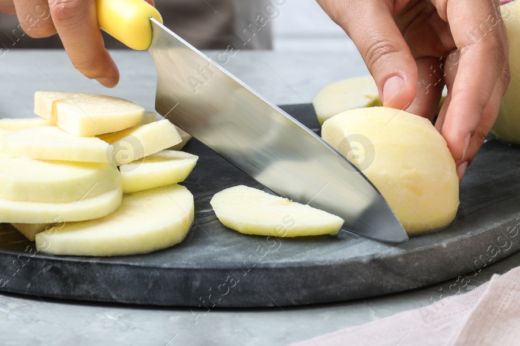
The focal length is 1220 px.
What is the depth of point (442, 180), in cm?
50.4
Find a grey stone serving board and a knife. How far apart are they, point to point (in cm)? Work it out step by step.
Grey stone serving board: at (272, 261), depth ~ 48.1 cm
Knife: at (244, 122), depth ~ 53.4 cm
Offset across the image ~ 5.2 cm
Depth offset = 53.4 - 48.1 = 5.3 cm
Straight-line distance = sqrt(offset across the image**2 + depth offset**2) = sqrt(5.2**2 + 5.3**2) = 7.4 cm
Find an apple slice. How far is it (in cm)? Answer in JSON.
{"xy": [21, 210], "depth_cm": 48.7}
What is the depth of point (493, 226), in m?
0.506
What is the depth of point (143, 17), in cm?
54.7
